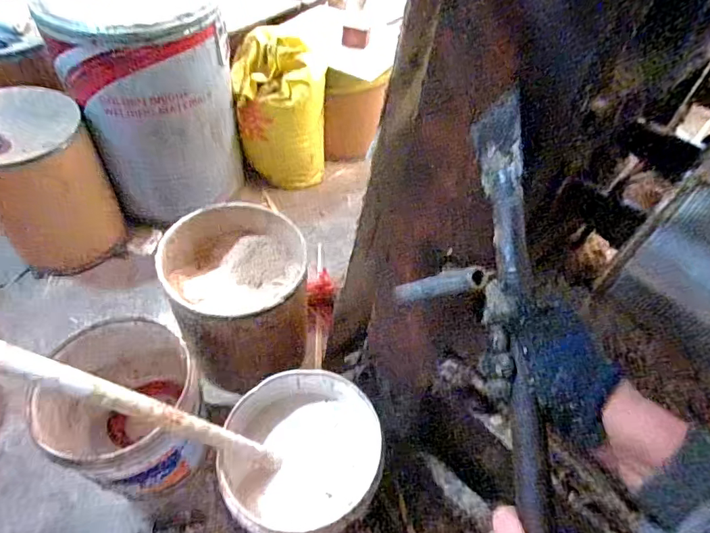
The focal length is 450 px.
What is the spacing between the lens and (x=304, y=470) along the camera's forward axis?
0.886 metres

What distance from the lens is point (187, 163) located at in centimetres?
141.1

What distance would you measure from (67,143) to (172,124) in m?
0.277

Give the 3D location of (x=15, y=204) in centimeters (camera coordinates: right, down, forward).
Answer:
(-93.3, -17.0, 123.9)

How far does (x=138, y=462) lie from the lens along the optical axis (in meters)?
0.851

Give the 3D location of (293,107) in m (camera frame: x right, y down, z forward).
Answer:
(-0.193, -0.498, 1.411)

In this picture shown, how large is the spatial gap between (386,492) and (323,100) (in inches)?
48.08

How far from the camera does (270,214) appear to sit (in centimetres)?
116.5

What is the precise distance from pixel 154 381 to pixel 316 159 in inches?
37.04

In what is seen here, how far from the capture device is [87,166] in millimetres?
1306

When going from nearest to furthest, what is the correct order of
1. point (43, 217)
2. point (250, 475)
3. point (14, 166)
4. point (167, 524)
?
point (250, 475) → point (167, 524) → point (14, 166) → point (43, 217)

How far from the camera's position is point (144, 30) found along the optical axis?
1104 millimetres

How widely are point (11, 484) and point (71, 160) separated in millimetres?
832

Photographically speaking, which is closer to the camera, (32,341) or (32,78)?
(32,341)

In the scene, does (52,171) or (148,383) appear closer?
(148,383)

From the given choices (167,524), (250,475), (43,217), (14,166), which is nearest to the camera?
(250,475)

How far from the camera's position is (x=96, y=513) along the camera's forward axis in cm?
102.2

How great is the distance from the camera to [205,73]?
50.04 inches

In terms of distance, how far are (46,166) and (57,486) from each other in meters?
0.816

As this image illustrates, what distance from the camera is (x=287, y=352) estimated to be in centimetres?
118.7

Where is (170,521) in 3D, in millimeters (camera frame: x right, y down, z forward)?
(-414, 572, 1010)

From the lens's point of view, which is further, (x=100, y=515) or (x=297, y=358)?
(x=297, y=358)

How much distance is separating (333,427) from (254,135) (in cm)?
103.1
